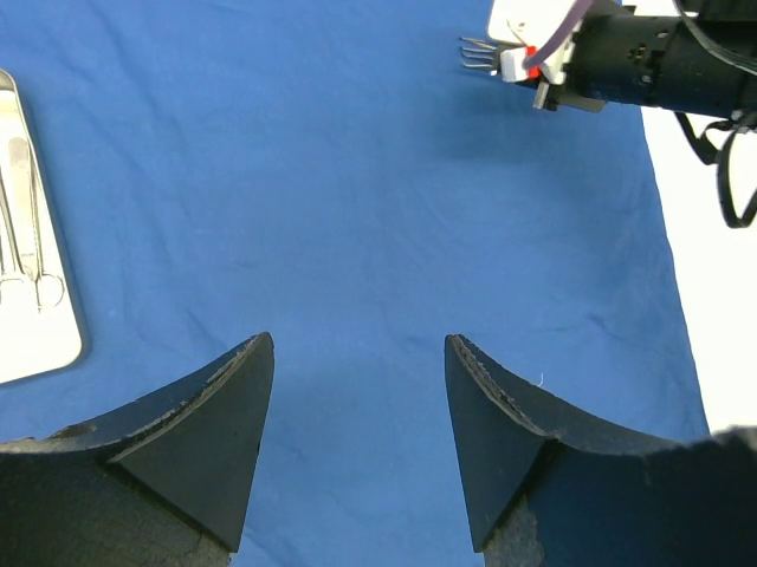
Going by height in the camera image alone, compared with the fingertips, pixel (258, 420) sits lower.
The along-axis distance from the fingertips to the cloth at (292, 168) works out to 0.238 meters.
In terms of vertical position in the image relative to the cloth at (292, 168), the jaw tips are further down.
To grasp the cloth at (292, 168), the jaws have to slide left.
